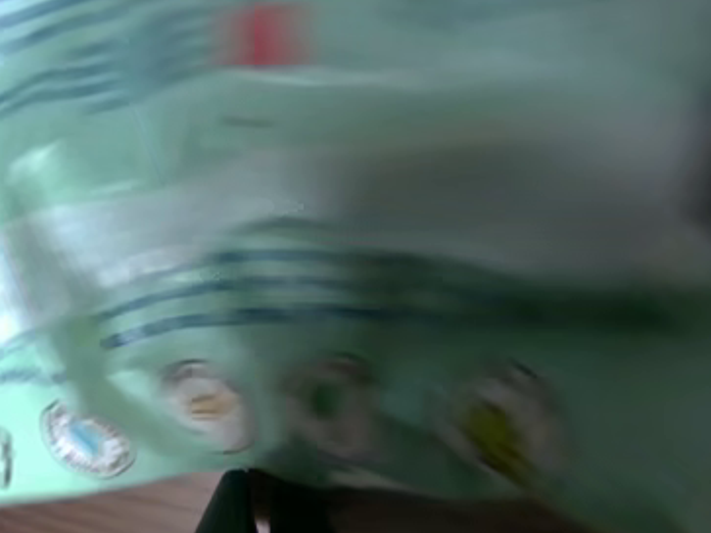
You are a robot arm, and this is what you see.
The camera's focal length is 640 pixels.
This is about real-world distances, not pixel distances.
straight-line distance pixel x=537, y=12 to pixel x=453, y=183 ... 2.0 centimeters
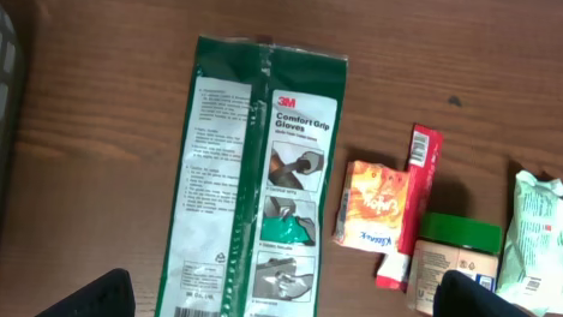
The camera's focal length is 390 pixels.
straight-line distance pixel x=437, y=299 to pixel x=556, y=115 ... 40.9 centimeters
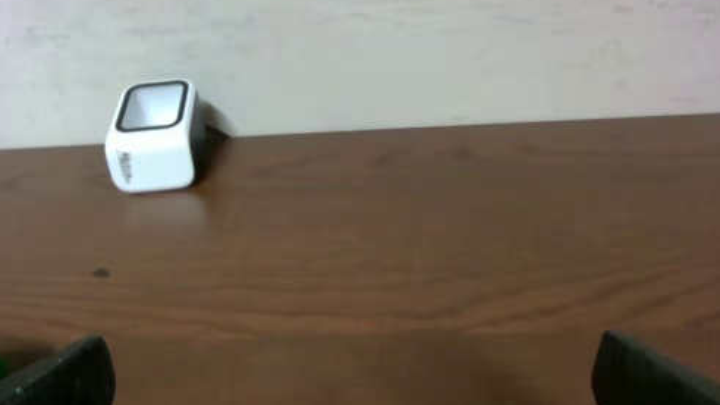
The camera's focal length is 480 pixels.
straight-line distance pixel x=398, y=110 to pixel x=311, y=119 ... 11.1 centimeters
